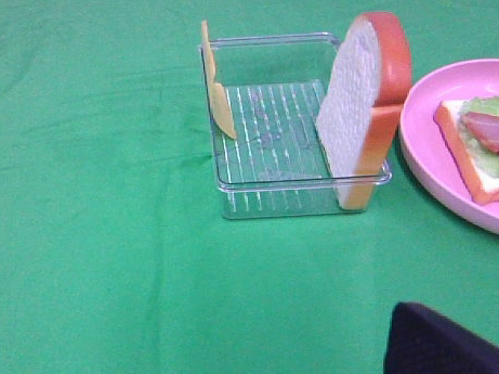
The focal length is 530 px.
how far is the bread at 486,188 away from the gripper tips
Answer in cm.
39.8 cm.
